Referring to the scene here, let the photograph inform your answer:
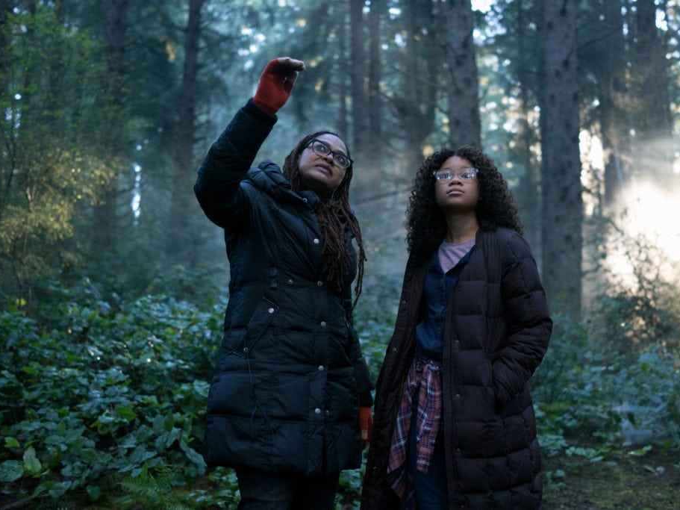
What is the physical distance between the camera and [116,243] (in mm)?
14088

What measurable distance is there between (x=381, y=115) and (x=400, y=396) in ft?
60.9

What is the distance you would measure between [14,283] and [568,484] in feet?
20.3

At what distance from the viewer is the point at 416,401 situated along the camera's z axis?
336cm

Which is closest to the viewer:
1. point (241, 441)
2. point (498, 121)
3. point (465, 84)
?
point (241, 441)

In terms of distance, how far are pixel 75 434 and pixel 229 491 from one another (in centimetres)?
107

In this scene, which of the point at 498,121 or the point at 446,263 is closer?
the point at 446,263

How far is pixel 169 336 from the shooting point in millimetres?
6450

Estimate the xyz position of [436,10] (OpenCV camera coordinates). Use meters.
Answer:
(2.36, -5.99, 16.15)

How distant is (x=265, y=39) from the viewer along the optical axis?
35790 millimetres

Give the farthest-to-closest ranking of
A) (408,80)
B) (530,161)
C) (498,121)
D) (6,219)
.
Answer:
(498,121)
(530,161)
(408,80)
(6,219)

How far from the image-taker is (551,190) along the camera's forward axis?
40.0ft

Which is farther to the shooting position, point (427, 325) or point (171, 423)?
point (171, 423)

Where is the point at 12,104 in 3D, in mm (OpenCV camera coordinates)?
(-3710, -1708, 7558)

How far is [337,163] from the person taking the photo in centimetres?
339

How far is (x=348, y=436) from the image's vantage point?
3080 mm

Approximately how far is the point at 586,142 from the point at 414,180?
20.2m

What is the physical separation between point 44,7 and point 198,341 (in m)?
5.45

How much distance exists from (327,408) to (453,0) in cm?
1025

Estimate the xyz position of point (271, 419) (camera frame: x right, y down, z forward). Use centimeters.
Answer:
(-29, 70, 284)

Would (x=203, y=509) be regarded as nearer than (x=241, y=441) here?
No

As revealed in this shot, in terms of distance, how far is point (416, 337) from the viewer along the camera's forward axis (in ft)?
11.4

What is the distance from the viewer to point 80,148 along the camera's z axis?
9146 mm
